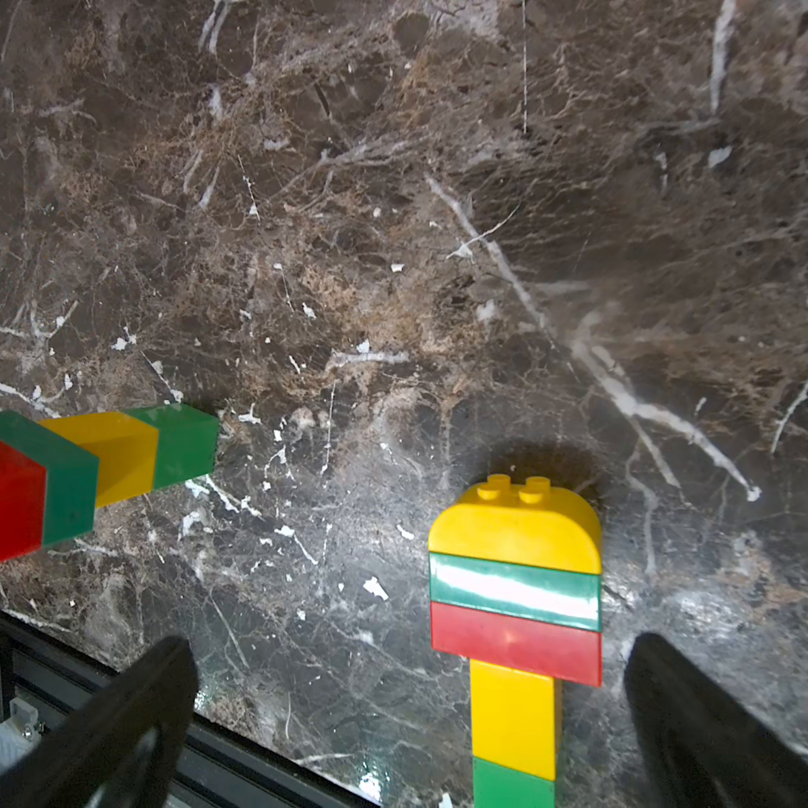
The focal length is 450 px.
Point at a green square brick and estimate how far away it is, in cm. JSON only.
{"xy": [69, 464], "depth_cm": 17.8}
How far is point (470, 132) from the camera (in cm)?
19.0
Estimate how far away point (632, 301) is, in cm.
17.1
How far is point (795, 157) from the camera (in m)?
0.148
